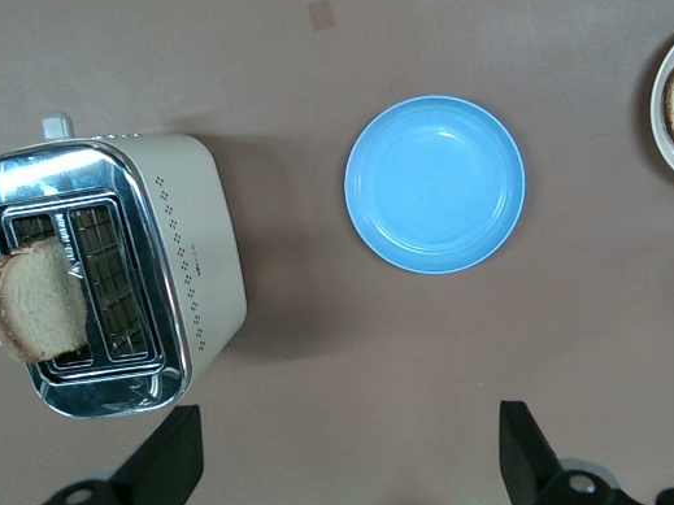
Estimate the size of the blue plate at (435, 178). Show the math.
Real span ≈ 20.0 cm
Edge pixels: (344, 184), (524, 184)
Span in the image = 524 - 344 = 180 px
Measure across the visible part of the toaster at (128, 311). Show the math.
Real span ≈ 24.4 cm
Edge pixels: (81, 138), (155, 407)
Span in the image = sqrt((155 - 81)^2 + (407 - 138)^2) = 279 px
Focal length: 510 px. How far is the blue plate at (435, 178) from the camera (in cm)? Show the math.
Depth = focal length * real span / span in the image = 510 * 20.0 / 180 = 56.7 cm
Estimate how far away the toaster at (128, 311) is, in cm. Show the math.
Depth = focal length * real span / span in the image = 510 * 24.4 / 279 = 44.6 cm
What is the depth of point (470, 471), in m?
0.656
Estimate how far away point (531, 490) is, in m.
0.116
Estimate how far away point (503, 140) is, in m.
0.551
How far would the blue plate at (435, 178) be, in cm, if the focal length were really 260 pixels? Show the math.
Depth = focal length * real span / span in the image = 260 * 20.0 / 180 = 28.9 cm
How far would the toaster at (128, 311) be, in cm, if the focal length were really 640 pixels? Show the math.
Depth = focal length * real span / span in the image = 640 * 24.4 / 279 = 56.0 cm
